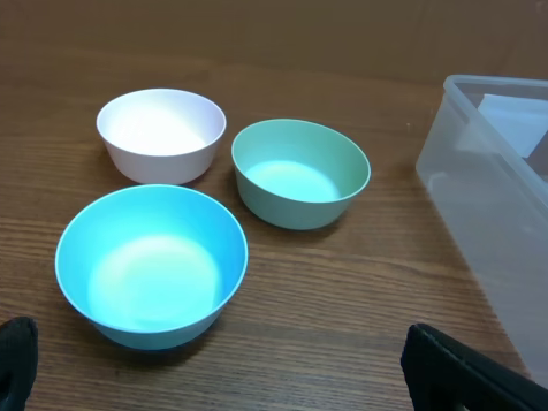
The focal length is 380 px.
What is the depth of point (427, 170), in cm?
37.0
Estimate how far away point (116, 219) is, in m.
0.278
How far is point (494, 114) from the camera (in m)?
0.361
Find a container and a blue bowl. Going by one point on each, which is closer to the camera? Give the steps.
Container: pixel (159, 123), depth: about 39.8 cm
Blue bowl: pixel (151, 251), depth: about 29.1 cm
Depths: 29.1 < 39.8
Answer: blue bowl
